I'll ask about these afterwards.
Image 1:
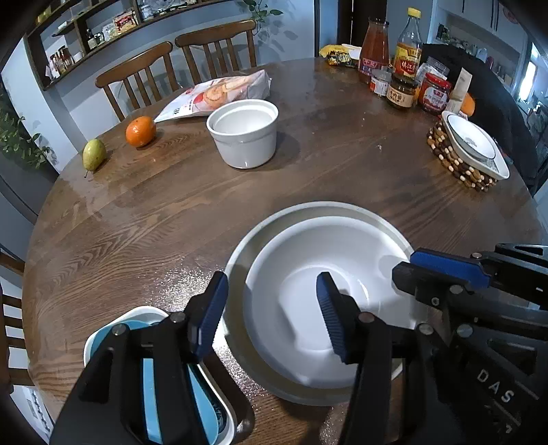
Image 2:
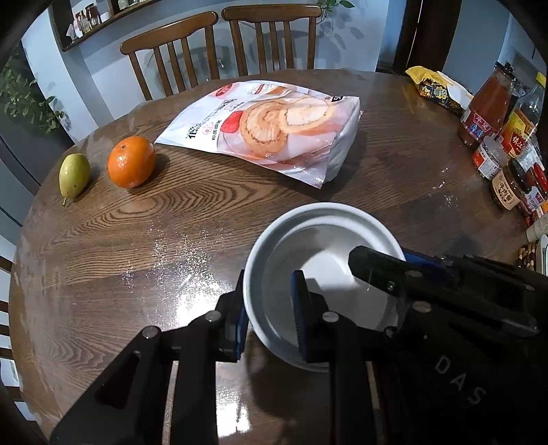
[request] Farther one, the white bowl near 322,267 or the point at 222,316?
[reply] the white bowl near 322,267
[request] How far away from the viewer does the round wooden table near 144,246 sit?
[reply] 173 mm
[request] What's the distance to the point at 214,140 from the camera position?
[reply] 198 mm
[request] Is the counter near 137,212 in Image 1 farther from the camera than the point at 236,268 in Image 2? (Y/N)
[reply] Y
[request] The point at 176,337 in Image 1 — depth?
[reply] 63 mm
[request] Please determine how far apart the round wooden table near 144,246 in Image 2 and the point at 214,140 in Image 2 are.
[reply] 128 mm
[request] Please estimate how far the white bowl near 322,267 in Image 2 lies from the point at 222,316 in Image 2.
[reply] 73 mm
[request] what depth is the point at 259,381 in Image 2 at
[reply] 122 mm
